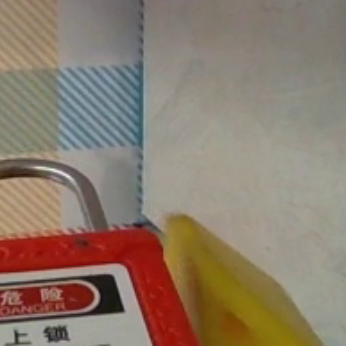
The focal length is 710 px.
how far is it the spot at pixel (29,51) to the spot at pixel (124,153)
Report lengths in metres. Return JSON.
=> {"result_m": 0.151}
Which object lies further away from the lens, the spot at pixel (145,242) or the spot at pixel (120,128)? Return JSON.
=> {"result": "spot at pixel (120,128)"}
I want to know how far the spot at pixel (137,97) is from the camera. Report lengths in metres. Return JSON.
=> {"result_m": 0.751}
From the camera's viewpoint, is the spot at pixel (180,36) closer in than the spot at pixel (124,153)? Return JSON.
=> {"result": true}
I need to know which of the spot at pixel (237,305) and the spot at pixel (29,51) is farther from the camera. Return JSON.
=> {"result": "spot at pixel (29,51)"}
